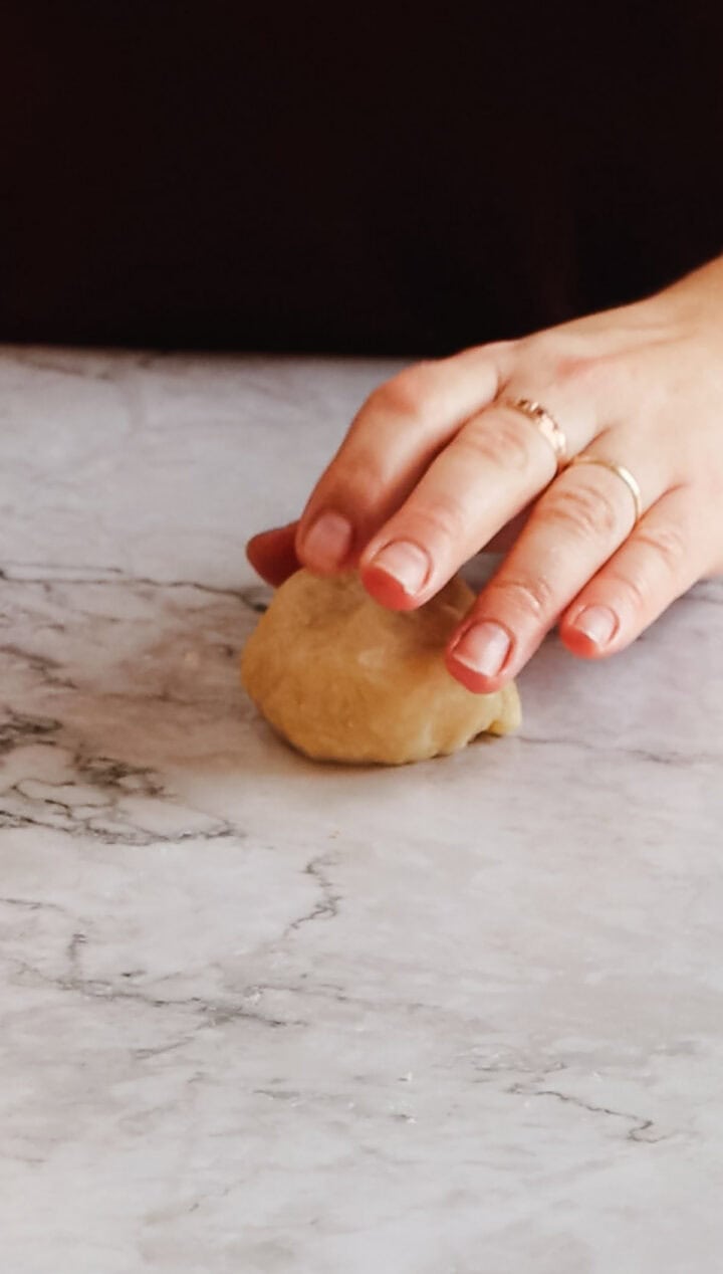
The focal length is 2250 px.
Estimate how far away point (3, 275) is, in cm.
62.2
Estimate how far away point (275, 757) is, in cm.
49.0
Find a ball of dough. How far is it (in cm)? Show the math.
Location: (367, 675)
Endpoints: (247, 642), (517, 718)
Size in the image = sqrt((517 - 247)**2 + (718 - 642)**2) = 280 px
True size ~ 6.0 cm
Depth = focal length * true size / size in the image = 2250 * 6.0 / 280 = 48.2 cm
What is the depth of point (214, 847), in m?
0.47
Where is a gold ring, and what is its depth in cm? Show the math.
Location: (542, 426)
Endpoints: (507, 398), (566, 461)
Size in the image = sqrt((566 - 507)**2 + (461 - 398)**2) = 86 px
True size ~ 1.9 cm
Depth = focal length * true size / size in the image = 2250 * 1.9 / 86 = 49.7 cm
